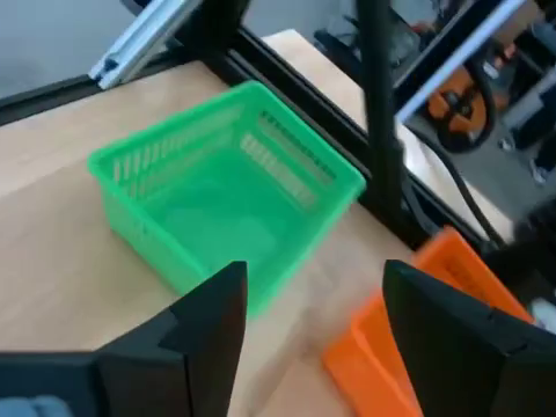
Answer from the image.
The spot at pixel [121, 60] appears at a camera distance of 29.0cm.
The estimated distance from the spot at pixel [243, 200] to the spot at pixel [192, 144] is 5.4cm.
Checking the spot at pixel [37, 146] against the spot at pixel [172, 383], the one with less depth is the spot at pixel [172, 383].
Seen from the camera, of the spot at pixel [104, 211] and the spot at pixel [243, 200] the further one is the spot at pixel [243, 200].
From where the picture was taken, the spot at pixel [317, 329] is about 23.9cm away.
